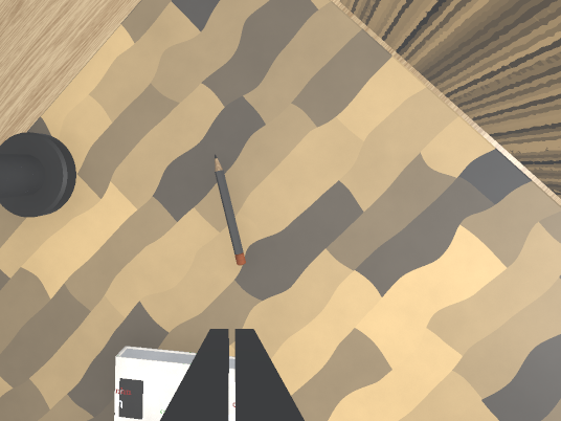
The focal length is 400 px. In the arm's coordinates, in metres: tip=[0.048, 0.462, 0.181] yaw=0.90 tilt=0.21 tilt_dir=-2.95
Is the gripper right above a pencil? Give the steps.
Pencil: pixel (229, 213)
Where the gripper would land: (270, 241)
Gap right in the picture ~ -0.039 m
Gap up in the picture ~ 0.029 m
Picture right, in the arm's axes = (cos(yaw), sin(yaw)) = (cos(0.90), sin(0.90)) = (0.622, 0.783)
Picture up, in the arm's axes = (-sin(yaw), cos(yaw)) = (-0.783, 0.622)
Move = gap right * picture right + gap up * picture up = -0.039 * (0.622, 0.783) + 0.029 * (-0.783, 0.622) = (-0.047, -0.012) m
New position = tip + move = (0.048, 0.462) + (-0.047, -0.012) = (0.001, 0.450) m
Distance to move = sqrt((-0.047)**2 + (-0.012)**2) = 0.049 m
Lined up (within 0.02 m)? 0.049 >= 0.02, so no
